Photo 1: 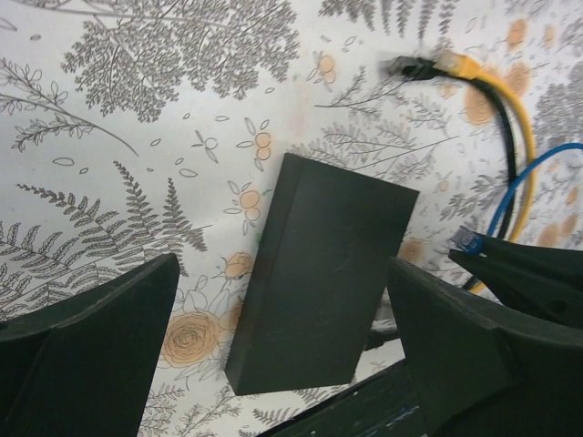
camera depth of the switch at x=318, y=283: 23.4 centimeters
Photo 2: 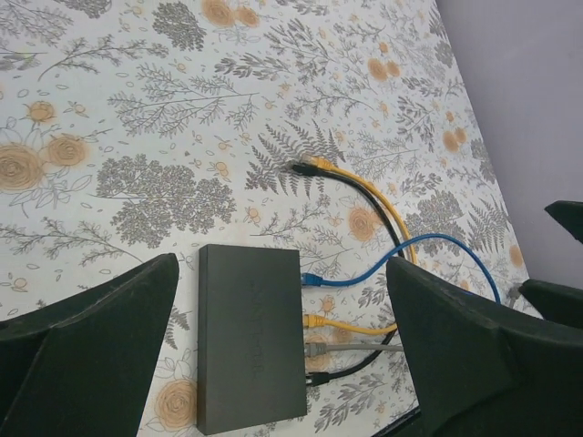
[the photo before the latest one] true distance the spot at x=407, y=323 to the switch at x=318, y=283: 11.2 centimeters
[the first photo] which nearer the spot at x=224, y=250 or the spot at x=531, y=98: the spot at x=224, y=250
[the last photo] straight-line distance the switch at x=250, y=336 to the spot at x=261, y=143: 21.4 centimeters
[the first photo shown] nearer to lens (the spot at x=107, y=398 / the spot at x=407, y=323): the spot at x=107, y=398
